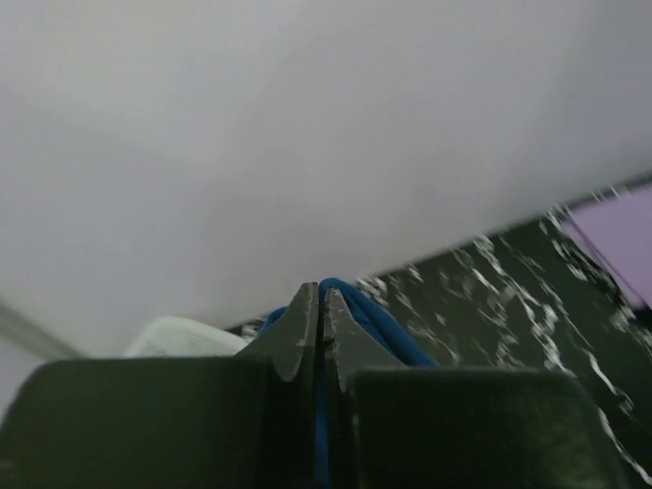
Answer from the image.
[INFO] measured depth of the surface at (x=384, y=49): 45.3 centimetres
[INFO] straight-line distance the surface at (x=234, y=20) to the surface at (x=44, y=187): 30.7 centimetres
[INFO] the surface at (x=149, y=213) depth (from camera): 53.7 centimetres
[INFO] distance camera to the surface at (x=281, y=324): 10.7 centimetres
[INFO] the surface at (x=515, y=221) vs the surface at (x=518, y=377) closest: the surface at (x=518, y=377)
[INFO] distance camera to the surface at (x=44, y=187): 48.0 centimetres
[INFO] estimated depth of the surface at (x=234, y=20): 40.0 centimetres
